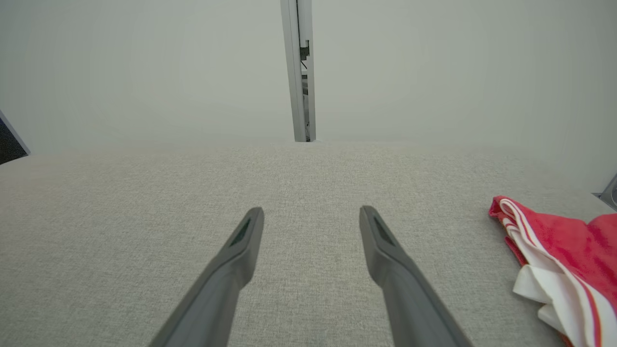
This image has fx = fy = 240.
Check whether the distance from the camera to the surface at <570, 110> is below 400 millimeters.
No
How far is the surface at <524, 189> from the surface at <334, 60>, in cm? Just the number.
50.1
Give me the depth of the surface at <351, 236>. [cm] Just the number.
22.0
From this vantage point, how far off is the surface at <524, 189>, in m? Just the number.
0.281
